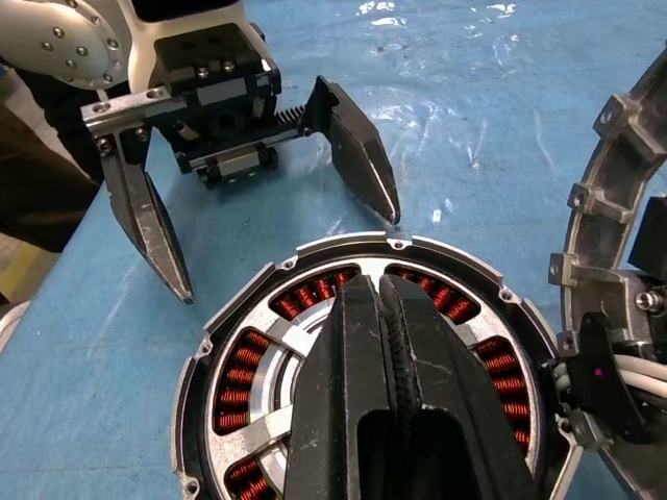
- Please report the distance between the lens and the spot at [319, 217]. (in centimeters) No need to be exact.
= 20
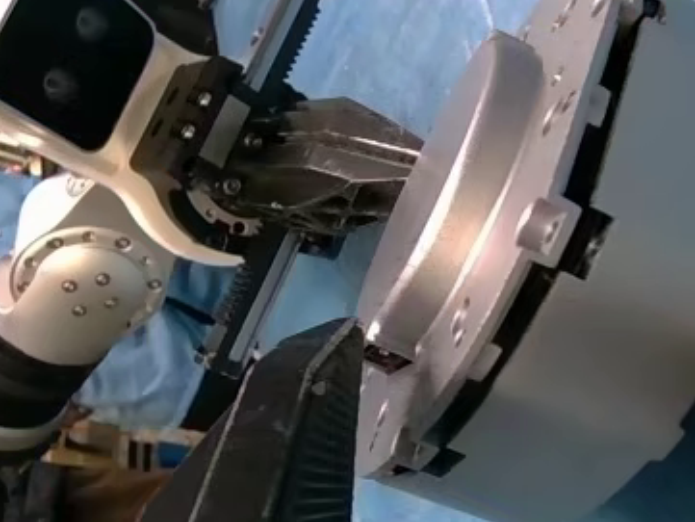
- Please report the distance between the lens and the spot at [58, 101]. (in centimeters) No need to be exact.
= 19
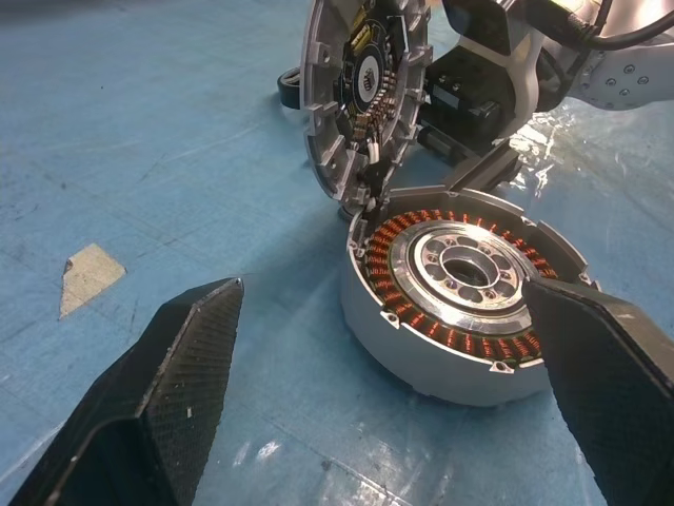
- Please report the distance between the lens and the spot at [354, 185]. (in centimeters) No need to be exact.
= 16
